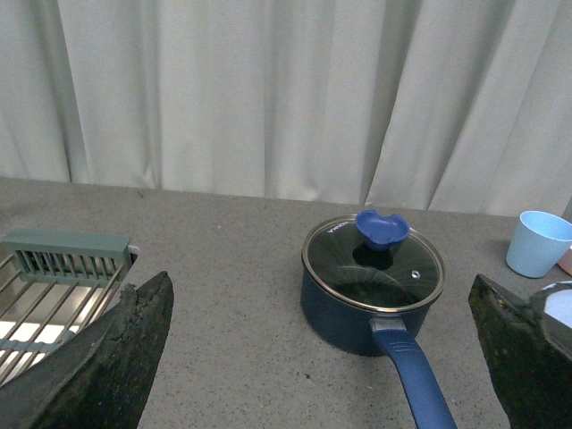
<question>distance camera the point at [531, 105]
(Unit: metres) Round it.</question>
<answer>It's roughly 0.59 metres from the lens.</answer>
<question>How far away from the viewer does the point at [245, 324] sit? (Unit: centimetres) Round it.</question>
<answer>45 centimetres.</answer>
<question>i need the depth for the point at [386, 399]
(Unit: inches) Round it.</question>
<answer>It's roughly 15 inches from the lens.</answer>
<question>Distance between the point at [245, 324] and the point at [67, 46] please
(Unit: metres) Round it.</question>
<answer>That's roughly 0.52 metres.</answer>
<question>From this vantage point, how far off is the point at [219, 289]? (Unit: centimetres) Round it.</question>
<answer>50 centimetres.</answer>
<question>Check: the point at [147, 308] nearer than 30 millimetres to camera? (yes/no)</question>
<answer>No.</answer>
